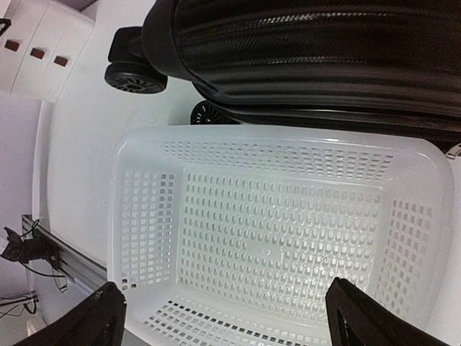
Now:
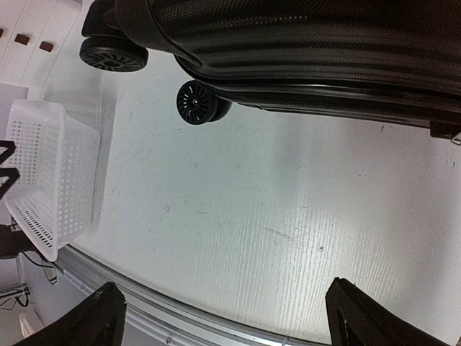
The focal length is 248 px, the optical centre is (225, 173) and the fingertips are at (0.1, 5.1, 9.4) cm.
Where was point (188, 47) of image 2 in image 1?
[207, 78]
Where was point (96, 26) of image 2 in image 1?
[121, 53]
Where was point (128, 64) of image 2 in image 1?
[149, 88]
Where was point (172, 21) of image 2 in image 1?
[195, 58]
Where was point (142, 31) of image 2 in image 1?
[168, 64]
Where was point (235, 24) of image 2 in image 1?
[249, 62]
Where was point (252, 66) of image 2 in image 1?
[262, 95]
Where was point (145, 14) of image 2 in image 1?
[171, 50]
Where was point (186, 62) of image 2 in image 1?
[204, 88]
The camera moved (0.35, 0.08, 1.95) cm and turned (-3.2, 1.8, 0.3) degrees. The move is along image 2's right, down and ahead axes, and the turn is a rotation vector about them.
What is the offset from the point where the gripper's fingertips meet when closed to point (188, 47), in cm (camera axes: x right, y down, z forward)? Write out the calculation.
Match in image 1: (207, 78)
Lens distortion: too large to triangulate
Depth ≈ 10.4 cm
Right of the camera ≈ -1.7 cm
Down from the camera ≈ -5.9 cm
Offset = (right, down, depth) - fingertips = (-1.7, -5.9, 10.4) - (0.1, 5.1, 9.4) = (-1.8, -11.0, 1.0) cm
Between the fingers? no
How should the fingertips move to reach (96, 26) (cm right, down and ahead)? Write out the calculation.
Match in image 1: (121, 53)
Lens distortion: too large to triangulate
Depth ≈ 12.0 cm
Right of the camera ≈ -7.9 cm
Down from the camera ≈ -9.1 cm
Offset = (right, down, depth) - fingertips = (-7.9, -9.1, 12.0) - (0.1, 5.1, 9.4) = (-8.0, -14.2, 2.6) cm
Between the fingers? no
